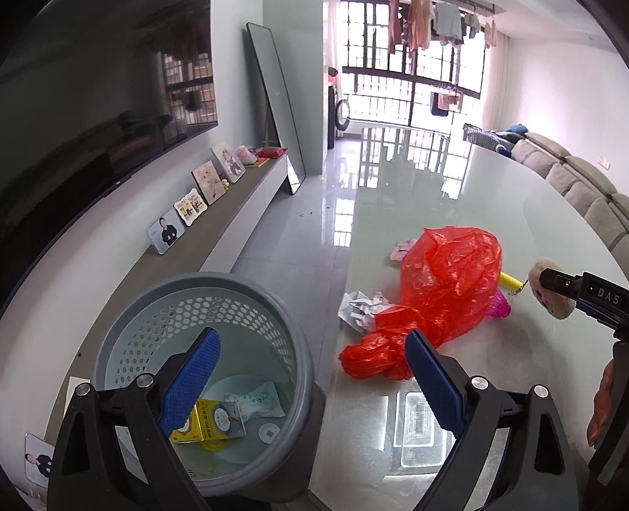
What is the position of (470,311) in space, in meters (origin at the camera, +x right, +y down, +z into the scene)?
(0.112, 0.040, 0.149)

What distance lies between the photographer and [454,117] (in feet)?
9.424

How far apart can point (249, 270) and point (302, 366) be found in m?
1.155

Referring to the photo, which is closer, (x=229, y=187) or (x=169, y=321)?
(x=169, y=321)

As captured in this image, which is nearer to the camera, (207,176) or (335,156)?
(207,176)

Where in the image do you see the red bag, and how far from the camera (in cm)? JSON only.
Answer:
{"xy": [445, 287], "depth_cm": 16.7}

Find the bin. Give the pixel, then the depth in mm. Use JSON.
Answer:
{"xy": [216, 283], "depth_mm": 292}

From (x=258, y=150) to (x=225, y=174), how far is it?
0.482m

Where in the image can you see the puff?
(559, 305)

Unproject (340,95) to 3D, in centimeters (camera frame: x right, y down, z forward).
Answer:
(36.8, -226.1, 294.8)

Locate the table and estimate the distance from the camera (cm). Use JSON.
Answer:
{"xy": [474, 194], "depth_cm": 44.6}

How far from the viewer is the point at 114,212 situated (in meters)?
0.651

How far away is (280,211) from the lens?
178.9cm

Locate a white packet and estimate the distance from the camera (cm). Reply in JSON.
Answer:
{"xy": [258, 400], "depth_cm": 36.8}

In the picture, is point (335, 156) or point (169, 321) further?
point (335, 156)

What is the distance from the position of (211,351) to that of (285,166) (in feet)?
5.929

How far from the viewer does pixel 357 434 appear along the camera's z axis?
142 millimetres

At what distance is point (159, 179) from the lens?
870 millimetres

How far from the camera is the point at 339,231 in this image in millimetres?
1603

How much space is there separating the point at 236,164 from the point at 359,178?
3.590 feet

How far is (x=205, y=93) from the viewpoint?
919 mm

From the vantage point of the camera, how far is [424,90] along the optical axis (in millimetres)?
2848

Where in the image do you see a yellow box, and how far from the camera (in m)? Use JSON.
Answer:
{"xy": [208, 428], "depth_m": 0.253}
